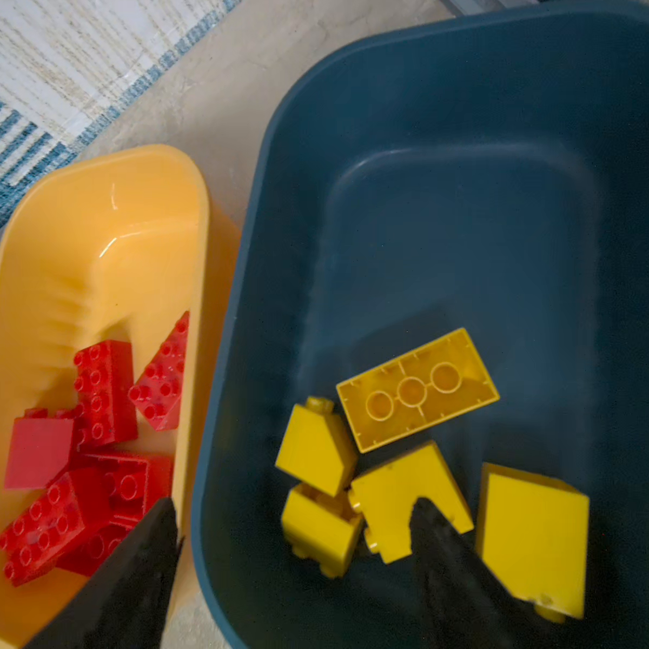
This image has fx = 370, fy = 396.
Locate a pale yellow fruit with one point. The camera can't see the pale yellow fruit from here.
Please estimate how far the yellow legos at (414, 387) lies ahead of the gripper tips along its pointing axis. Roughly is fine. around 7 centimeters
